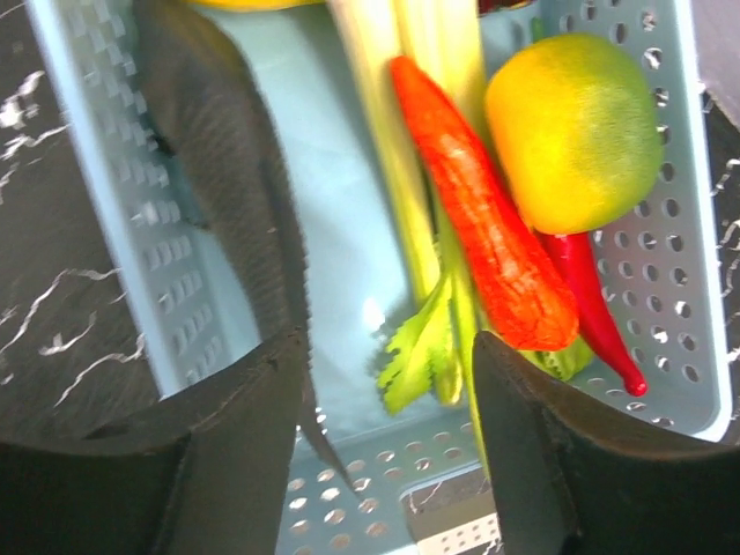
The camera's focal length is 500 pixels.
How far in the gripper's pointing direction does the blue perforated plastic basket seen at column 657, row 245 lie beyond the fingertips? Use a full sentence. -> The along-axis distance from the fingertips to the blue perforated plastic basket seen at column 657, row 245 works out to 6.9cm.
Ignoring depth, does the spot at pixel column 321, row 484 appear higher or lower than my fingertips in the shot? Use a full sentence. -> In the shot, the spot at pixel column 321, row 484 appears lower than the fingertips.
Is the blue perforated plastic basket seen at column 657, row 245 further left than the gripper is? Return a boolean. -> false
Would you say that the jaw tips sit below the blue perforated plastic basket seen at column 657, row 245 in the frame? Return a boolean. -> True.
